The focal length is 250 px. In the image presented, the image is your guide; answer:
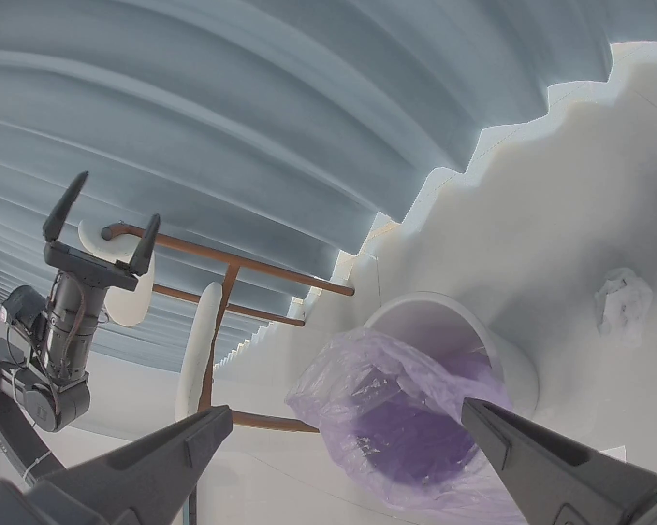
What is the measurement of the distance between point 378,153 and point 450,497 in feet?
2.100

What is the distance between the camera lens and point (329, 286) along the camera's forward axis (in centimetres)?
77.8

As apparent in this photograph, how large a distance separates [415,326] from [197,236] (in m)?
0.688

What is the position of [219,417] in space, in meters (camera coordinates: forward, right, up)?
(0.082, -0.043, -0.058)

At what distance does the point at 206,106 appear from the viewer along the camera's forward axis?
41.9 cm

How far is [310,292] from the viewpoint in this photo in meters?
1.098

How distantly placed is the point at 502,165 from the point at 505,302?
324 millimetres

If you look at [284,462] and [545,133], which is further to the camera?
[284,462]

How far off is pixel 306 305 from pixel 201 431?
41.09 inches

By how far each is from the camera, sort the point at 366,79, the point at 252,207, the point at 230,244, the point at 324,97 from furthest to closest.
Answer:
the point at 230,244, the point at 252,207, the point at 324,97, the point at 366,79

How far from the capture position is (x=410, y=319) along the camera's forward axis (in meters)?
0.317

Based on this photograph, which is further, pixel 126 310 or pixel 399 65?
pixel 126 310

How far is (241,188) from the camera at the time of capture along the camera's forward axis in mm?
628

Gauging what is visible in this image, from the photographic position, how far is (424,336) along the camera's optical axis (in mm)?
347

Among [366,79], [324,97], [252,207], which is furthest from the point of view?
[252,207]

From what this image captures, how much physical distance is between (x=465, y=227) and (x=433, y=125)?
0.234 metres

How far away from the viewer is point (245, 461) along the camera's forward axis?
1.190 meters

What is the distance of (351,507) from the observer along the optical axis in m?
0.480

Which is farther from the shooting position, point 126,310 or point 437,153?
point 126,310

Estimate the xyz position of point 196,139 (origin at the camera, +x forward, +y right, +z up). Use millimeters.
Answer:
(547, -321, 300)

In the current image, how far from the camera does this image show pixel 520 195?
0.424 m

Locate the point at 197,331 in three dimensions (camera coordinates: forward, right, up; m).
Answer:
(0.503, -0.286, -0.143)

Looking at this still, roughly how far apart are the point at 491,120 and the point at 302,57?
0.439 m
